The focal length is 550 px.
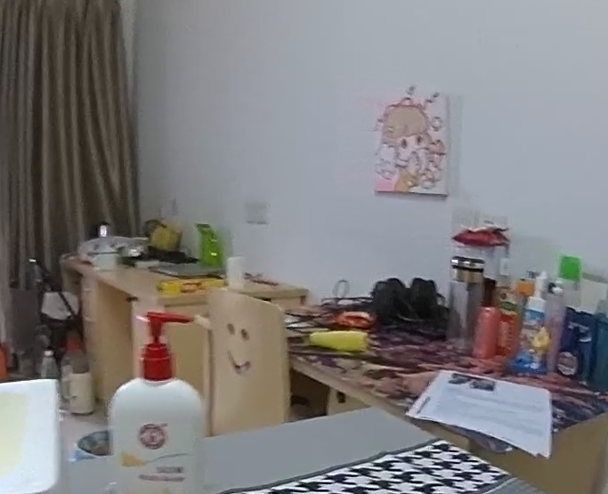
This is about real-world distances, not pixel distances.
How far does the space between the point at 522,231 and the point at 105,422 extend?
2.070 meters

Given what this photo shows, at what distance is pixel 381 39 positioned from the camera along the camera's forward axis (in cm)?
168.6

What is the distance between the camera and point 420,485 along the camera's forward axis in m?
0.552

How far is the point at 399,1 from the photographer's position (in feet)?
5.283

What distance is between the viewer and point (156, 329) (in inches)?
16.05

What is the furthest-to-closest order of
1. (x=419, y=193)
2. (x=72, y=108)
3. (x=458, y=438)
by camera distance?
1. (x=72, y=108)
2. (x=419, y=193)
3. (x=458, y=438)

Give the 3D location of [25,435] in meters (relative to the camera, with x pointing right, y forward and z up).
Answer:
(-0.145, 0.247, -0.093)

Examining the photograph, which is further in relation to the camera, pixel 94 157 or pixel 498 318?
pixel 94 157

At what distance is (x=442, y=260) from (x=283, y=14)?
49.74 inches

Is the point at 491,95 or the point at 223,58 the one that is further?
the point at 223,58

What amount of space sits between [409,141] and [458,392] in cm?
90.2

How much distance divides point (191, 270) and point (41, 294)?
1143mm

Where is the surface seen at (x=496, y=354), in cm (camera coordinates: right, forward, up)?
(44.2, 118.7, -21.9)

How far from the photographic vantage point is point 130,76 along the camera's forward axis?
3.699 metres

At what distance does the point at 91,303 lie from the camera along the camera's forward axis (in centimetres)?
261.2

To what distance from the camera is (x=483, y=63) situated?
136.9cm

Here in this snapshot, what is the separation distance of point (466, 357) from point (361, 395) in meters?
0.376

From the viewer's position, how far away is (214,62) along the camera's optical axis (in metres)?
2.673

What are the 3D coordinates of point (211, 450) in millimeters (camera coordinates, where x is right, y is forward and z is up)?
(-105, 594, -234)

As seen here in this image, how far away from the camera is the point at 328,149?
6.346ft

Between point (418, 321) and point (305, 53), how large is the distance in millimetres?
1182

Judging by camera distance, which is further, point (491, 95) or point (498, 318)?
point (491, 95)

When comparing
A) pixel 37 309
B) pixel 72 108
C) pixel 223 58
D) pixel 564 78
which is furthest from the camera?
pixel 72 108
